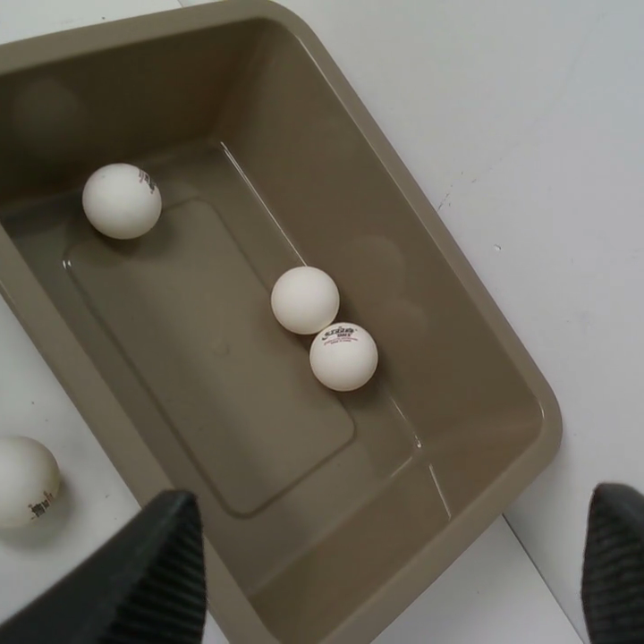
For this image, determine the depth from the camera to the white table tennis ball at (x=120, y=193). The white table tennis ball at (x=120, y=193) sits about 42.5cm away.
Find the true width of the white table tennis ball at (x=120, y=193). 4.0cm, roughly.
